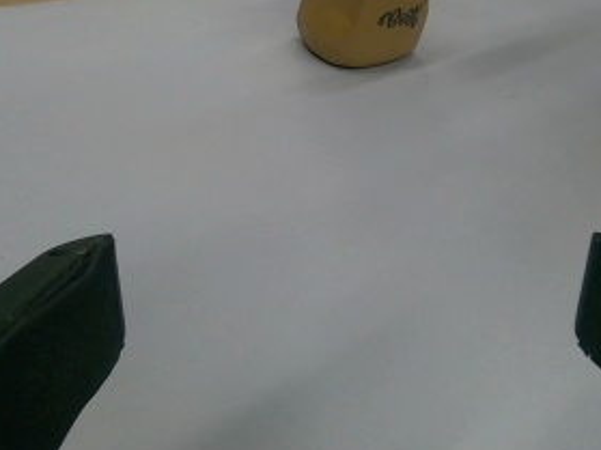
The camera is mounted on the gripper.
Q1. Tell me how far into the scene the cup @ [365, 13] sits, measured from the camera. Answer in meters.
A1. That's 0.274 m.

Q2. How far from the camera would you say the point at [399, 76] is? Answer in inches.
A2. The point at [399, 76] sits about 11.9 in away.

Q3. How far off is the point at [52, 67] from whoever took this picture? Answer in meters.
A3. 0.267 m, roughly.

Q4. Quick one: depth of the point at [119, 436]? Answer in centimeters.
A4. 13.2 cm.

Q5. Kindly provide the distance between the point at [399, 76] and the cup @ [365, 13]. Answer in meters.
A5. They're about 0.047 m apart.

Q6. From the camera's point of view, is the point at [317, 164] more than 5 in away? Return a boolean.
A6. True

